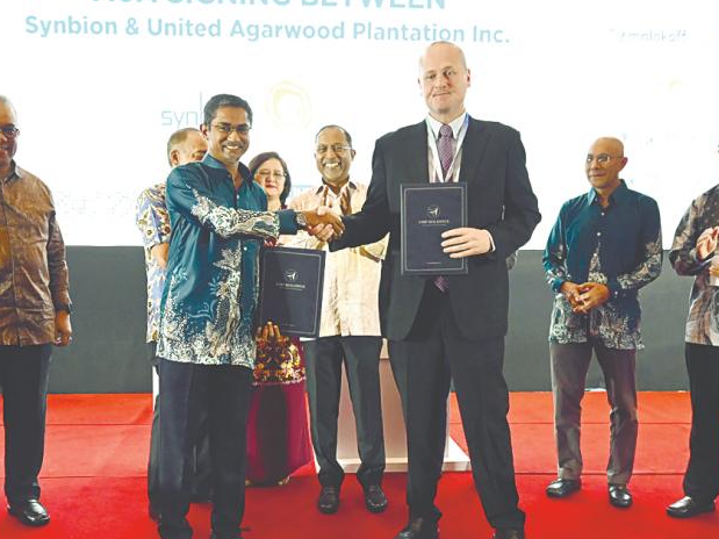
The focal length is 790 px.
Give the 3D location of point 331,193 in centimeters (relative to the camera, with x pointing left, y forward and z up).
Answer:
(12, 347, 33)

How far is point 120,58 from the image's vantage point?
5379 millimetres

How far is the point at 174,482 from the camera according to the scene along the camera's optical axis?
2584 mm

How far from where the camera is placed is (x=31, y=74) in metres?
5.36

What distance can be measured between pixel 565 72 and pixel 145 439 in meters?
3.76

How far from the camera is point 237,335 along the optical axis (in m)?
2.55

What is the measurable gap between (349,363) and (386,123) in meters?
2.48

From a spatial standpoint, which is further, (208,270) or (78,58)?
(78,58)

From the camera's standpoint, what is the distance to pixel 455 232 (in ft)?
8.24

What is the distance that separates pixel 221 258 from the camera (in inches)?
99.2

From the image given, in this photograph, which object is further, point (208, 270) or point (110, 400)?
point (110, 400)

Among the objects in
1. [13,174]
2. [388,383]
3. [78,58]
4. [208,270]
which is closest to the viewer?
[208,270]

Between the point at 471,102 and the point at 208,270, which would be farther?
the point at 471,102

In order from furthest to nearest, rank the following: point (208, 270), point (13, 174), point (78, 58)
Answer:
point (78, 58) → point (13, 174) → point (208, 270)

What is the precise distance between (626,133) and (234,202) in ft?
13.0

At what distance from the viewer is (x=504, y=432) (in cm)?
270

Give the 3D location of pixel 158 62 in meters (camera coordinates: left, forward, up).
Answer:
(1.37, 5.39, 1.42)

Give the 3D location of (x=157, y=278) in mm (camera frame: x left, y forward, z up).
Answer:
(870, 3386, -38)

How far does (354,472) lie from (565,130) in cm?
307

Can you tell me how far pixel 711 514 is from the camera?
328 centimetres

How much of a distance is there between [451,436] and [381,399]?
921mm

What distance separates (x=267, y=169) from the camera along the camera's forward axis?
3.69 m

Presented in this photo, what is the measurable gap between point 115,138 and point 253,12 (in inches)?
50.5
